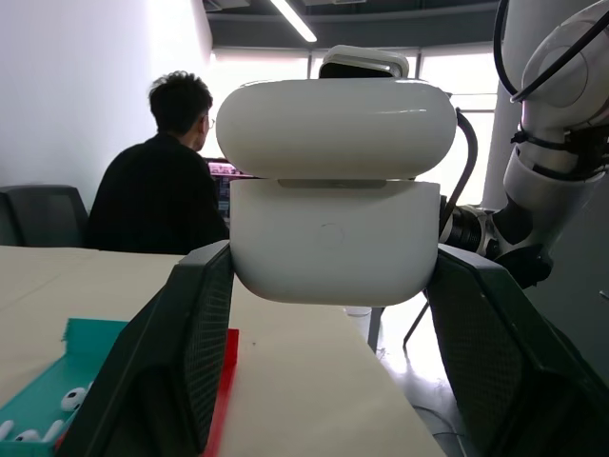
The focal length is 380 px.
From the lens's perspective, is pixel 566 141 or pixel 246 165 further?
pixel 566 141

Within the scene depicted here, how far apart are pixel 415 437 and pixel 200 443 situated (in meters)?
0.242

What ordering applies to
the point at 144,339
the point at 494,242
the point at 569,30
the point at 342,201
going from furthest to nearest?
1. the point at 494,242
2. the point at 569,30
3. the point at 342,201
4. the point at 144,339

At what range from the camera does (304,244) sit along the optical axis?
0.088 meters

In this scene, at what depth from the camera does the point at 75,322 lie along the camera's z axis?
304 millimetres

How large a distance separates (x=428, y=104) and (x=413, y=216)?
0.082 feet

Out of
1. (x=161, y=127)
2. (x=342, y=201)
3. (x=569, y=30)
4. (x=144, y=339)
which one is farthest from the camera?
(x=161, y=127)

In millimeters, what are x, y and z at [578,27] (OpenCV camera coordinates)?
(181, -135, 242)

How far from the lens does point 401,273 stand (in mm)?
86

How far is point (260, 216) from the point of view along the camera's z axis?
8.9 cm

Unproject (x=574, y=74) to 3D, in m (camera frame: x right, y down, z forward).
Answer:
(0.184, -0.107, 0.249)

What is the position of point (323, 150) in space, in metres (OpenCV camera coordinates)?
(0.004, -0.017, 0.078)

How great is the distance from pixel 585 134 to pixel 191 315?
1.035 ft

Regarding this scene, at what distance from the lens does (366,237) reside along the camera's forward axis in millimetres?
87

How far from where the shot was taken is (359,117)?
0.245 ft

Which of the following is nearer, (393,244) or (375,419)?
(393,244)

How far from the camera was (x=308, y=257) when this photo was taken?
8.8 centimetres

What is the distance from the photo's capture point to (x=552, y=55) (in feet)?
0.844

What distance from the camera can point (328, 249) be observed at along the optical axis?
0.288 feet

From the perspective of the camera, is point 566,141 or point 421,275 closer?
point 421,275

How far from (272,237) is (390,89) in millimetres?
41

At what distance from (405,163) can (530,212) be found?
0.300m

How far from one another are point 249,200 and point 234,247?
1.3 centimetres
